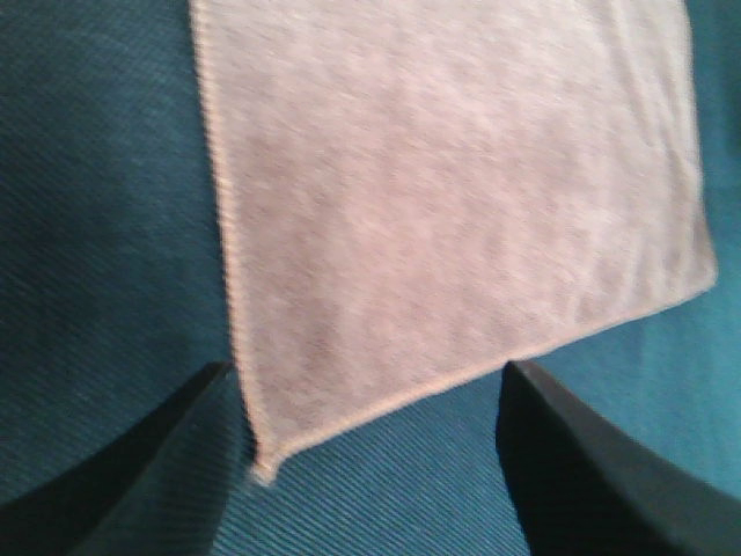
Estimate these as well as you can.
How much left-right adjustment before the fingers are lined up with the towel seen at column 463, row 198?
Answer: 38 millimeters right.
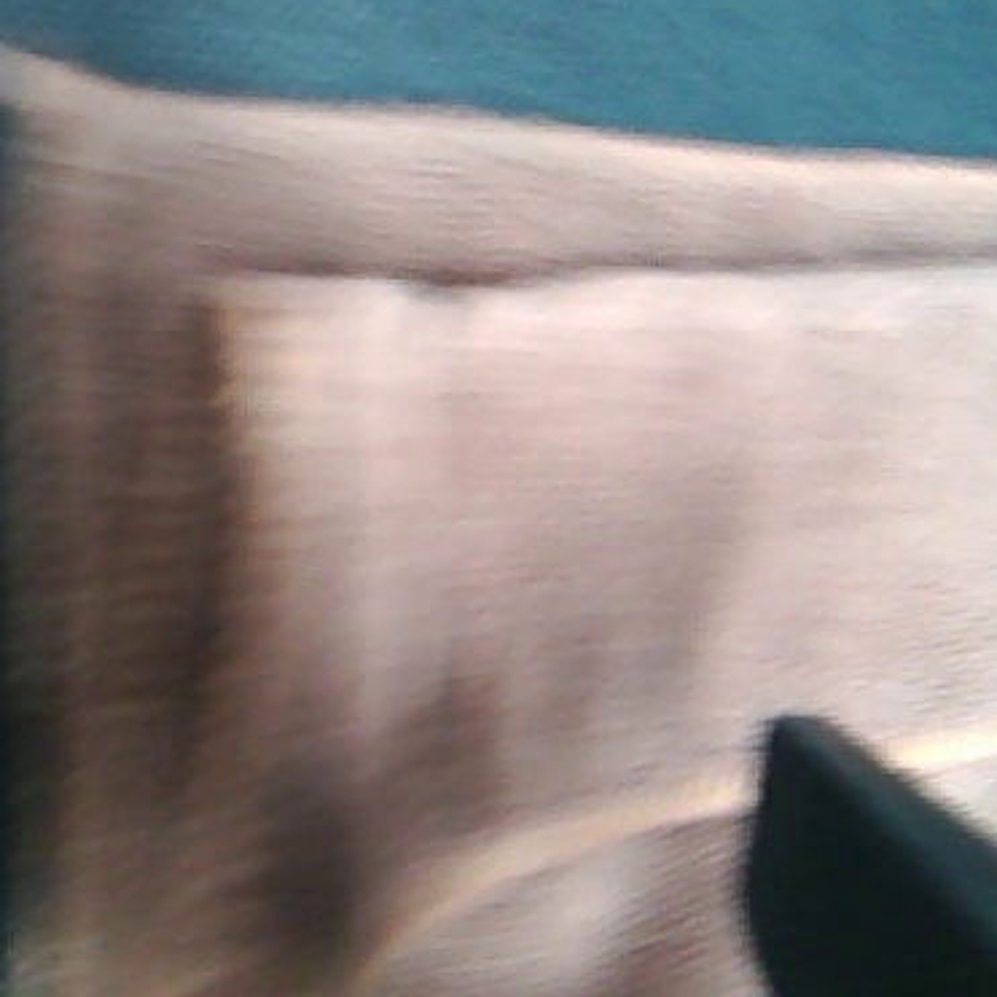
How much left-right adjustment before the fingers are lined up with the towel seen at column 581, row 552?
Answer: 25 millimeters right.
